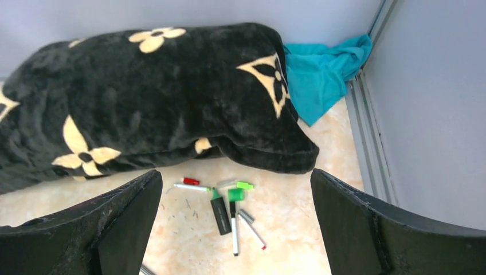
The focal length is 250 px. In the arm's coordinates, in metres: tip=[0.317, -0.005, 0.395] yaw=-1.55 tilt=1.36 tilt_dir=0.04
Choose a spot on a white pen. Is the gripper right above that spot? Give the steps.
White pen: pixel (257, 237)
Spot straight below the gripper: (256, 241)
Error right in the image ≈ 0.003 m
Error up in the image ≈ 0.007 m
Image right, in the arm's axes = (cos(yaw), sin(yaw)) = (cos(-1.55), sin(-1.55)) = (0.021, -1.000)
Image up, in the arm's axes = (-sin(yaw), cos(yaw)) = (1.000, 0.021)
Move = error right × image right + error up × image up = 0.003 × (0.021, -1.000) + 0.007 × (1.000, 0.021) = (0.007, -0.003) m
New position = tip + move = (0.317, -0.005) + (0.007, -0.003) = (0.324, -0.008) m
Length of the move = √(0.007² + (-0.003)²) = 0.008 m
Lined up (within 0.02 m)? 0.008 < 0.02, so yes
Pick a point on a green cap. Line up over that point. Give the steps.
Green cap: pixel (235, 193)
Spot straight below the gripper: (256, 241)
Error right in the image ≈ -0.041 m
Error up in the image ≈ 0.094 m
Image right, in the arm's axes = (cos(yaw), sin(yaw)) = (cos(-1.55), sin(-1.55)) = (0.021, -1.000)
Image up, in the arm's axes = (-sin(yaw), cos(yaw)) = (1.000, 0.021)
Move = error right × image right + error up × image up = -0.041 × (0.021, -1.000) + 0.094 × (1.000, 0.021) = (0.093, 0.043) m
New position = tip + move = (0.317, -0.005) + (0.093, 0.043) = (0.410, 0.038) m
Length of the move = √(0.093² + 0.043²) = 0.102 m
Lined up already (within 0.02 m)? 0.102 ≥ 0.02, so no
